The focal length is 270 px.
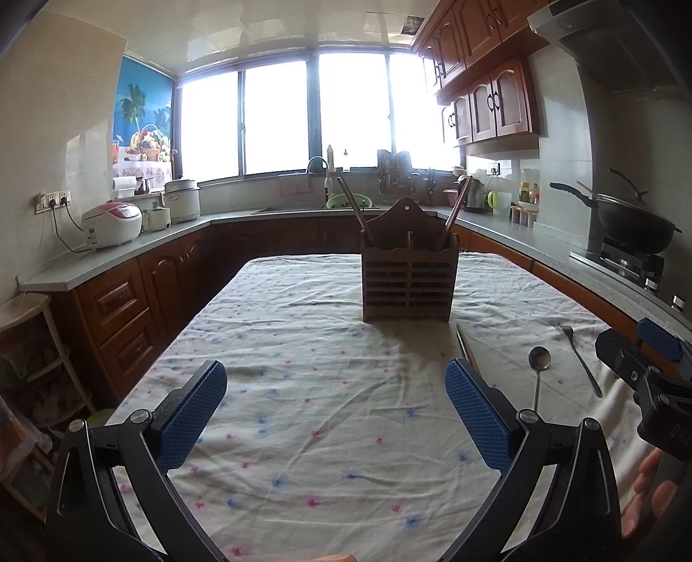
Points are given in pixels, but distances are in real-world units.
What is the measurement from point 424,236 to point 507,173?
1581 millimetres

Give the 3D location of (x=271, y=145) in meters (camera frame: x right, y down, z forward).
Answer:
(-0.537, -1.212, 2.081)

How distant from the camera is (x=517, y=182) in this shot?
1.310 meters

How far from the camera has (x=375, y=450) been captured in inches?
7.64

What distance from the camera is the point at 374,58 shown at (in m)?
1.747

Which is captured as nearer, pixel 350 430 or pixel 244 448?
pixel 244 448

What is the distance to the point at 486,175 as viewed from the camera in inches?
66.80

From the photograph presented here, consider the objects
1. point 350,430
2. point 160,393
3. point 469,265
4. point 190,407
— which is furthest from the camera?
point 469,265

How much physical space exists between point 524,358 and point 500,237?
2.318ft

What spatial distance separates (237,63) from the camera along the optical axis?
1719 mm

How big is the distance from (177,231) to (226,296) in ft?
3.290

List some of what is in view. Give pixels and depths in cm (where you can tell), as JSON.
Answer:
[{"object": "fork", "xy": [580, 361]}, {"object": "rice cooker", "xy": [113, 222], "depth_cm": 89.4}, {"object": "table", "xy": [303, 346], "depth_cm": 35.1}, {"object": "metal spoon", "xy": [537, 376], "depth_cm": 24.3}, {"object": "wooden stool", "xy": [26, 311]}, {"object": "slatted wooden utensil holder", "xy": [409, 283], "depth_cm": 38.4}]

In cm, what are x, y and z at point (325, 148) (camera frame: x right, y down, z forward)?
(-6.8, -115.2, 207.4)

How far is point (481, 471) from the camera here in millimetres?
153

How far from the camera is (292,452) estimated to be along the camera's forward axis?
0.193 metres

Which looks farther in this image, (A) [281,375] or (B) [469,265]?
(B) [469,265]

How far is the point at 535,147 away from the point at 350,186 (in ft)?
4.543

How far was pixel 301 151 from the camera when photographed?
209.6cm
